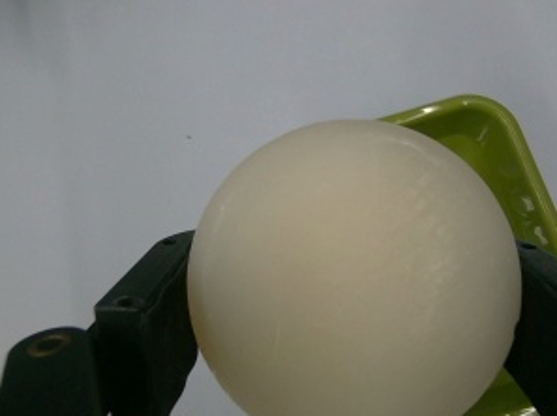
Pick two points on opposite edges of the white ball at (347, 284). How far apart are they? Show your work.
Physical size ≈ 6.4 cm
Opposite edges: (188, 284), (520, 284)
Apparent size = 520 - 188 = 332 px
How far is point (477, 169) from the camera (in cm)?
19.0
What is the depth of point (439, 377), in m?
0.072
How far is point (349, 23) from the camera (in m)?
0.228
